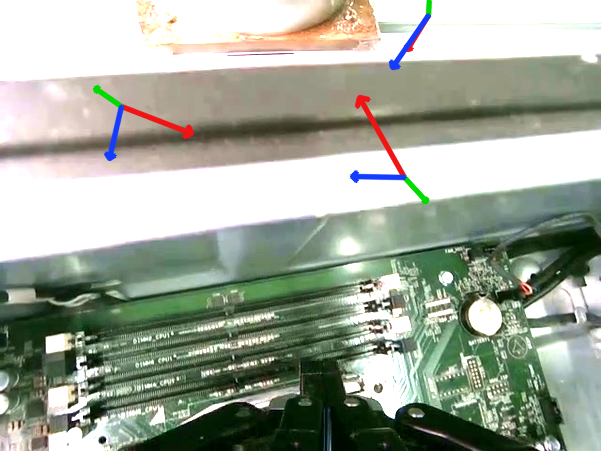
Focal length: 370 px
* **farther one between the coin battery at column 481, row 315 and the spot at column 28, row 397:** the coin battery at column 481, row 315
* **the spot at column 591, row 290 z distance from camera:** 0.234 metres
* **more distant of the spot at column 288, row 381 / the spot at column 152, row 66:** the spot at column 152, row 66
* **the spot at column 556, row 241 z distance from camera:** 0.241 metres
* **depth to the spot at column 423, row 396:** 0.187 metres
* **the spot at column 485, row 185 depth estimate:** 0.047 metres
